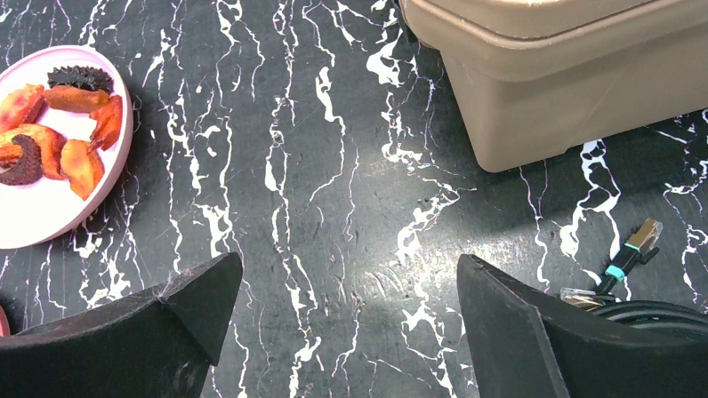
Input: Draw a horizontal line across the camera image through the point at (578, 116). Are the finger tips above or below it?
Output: below
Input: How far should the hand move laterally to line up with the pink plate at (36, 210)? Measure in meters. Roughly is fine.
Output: 0.30 meters left
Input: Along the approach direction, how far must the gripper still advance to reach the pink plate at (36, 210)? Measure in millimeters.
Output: approx. 156 millimeters
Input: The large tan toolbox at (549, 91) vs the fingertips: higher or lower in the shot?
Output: higher
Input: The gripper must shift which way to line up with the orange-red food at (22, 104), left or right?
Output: left
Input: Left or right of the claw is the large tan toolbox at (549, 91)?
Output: right
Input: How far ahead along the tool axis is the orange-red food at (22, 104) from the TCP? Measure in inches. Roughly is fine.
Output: approx. 10 inches
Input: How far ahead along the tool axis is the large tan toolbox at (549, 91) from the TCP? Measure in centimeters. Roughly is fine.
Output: approx. 6 centimeters
